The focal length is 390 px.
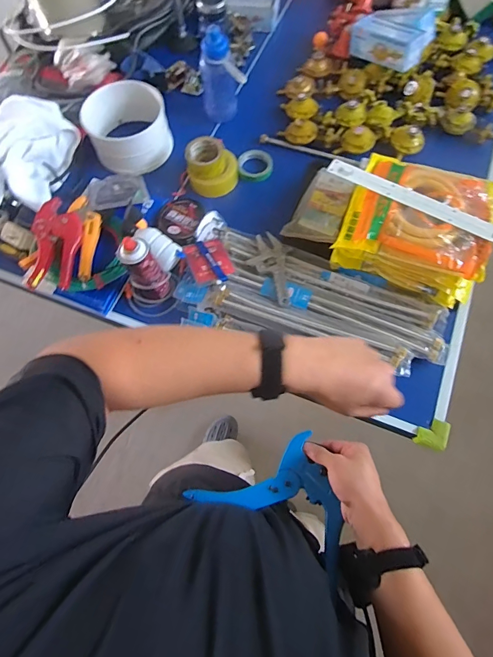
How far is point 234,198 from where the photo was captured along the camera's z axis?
1.04 meters

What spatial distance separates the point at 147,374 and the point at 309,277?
59.4 cm

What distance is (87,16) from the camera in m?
1.14

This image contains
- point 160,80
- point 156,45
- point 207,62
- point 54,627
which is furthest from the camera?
point 156,45

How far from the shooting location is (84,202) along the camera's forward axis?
95.7 centimetres

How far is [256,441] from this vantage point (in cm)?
174.2

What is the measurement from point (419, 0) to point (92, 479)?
195.4 centimetres

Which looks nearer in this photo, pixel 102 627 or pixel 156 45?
pixel 102 627

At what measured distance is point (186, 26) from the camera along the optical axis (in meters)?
1.25

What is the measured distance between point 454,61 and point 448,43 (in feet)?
0.23

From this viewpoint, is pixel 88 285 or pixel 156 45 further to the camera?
pixel 156 45

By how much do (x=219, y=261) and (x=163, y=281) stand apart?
0.441 feet

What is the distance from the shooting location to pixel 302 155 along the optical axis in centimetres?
103.8

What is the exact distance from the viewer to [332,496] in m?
0.53

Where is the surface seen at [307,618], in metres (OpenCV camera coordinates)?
(0.053, 0.252, 0.337)

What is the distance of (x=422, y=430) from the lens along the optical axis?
2.553 ft

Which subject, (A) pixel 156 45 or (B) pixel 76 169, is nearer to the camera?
(B) pixel 76 169

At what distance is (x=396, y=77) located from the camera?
1122mm

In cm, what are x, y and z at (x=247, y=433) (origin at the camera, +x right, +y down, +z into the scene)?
(0.6, 47.4, 174.8)

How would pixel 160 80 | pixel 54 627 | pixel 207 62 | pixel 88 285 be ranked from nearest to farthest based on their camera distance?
1. pixel 54 627
2. pixel 88 285
3. pixel 207 62
4. pixel 160 80

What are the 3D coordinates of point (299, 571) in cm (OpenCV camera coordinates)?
(5.5, 25.5, 40.6)

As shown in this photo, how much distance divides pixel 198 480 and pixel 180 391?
0.30m

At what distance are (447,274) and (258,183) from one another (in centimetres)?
54.6
